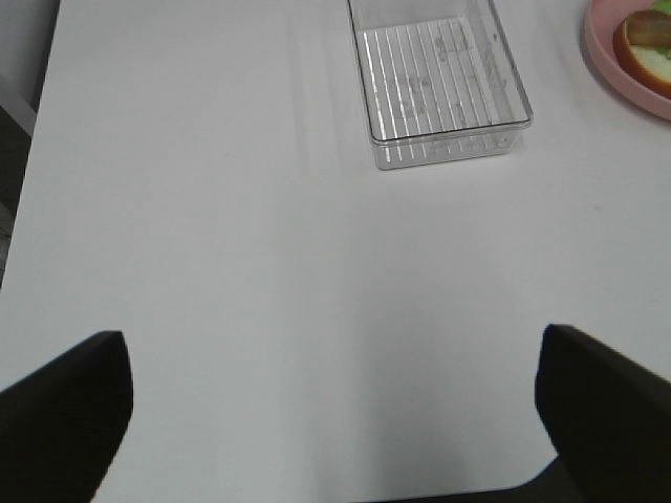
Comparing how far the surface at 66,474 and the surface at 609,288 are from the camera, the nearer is the surface at 66,474.
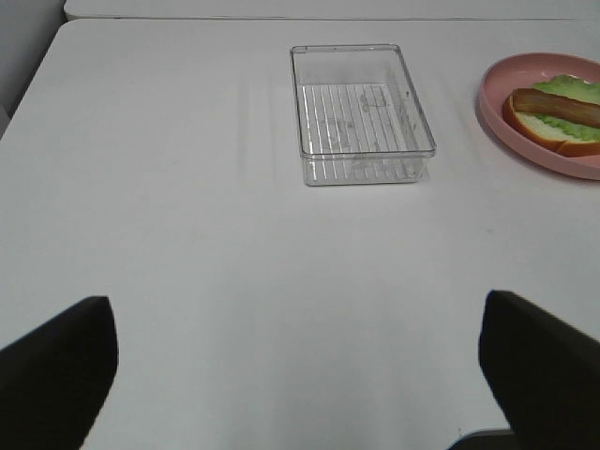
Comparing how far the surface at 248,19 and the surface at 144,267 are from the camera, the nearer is the surface at 144,267.
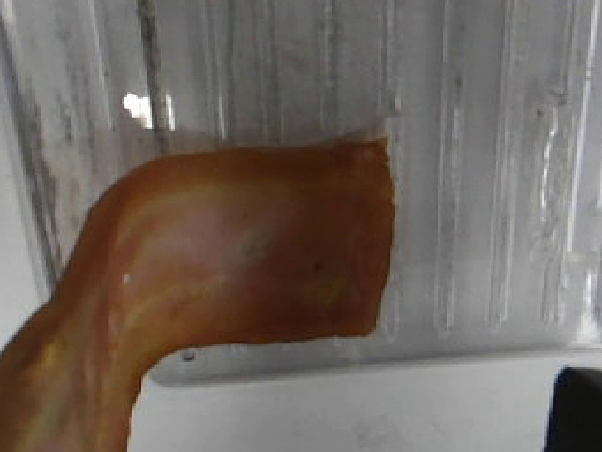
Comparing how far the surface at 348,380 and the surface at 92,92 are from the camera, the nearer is the surface at 92,92.
